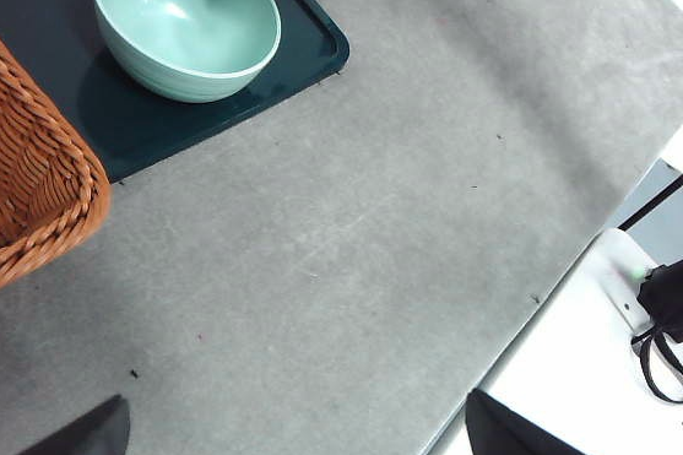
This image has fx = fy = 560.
Suppose the dark tray at (x=43, y=21) and a cup placed at the exact middle of the image trade positions. Which way does the dark tray at (x=43, y=21) travel, left or right?

right

To group a napkin with the dark tray at (x=43, y=21), which side of the photo, right or left, should it be placed on?

left

If this photo were placed immediately to the left of another photo, would the bowl at (x=194, y=41) be closer to the join than to this photo's outer edge?

no

